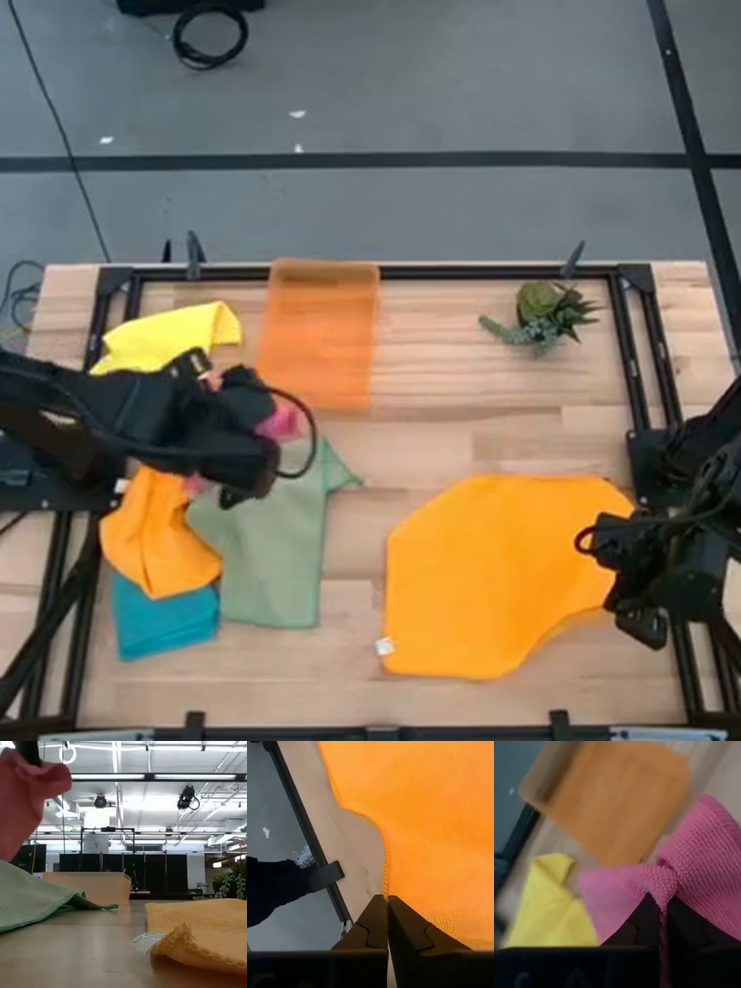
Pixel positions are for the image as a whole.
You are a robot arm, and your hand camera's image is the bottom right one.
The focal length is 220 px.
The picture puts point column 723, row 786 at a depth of 0.32 m.
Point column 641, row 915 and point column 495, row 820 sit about 0.53 m from each other.
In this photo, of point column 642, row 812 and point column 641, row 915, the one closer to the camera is point column 641, row 915.
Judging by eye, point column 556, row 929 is 0.37 m from the camera.
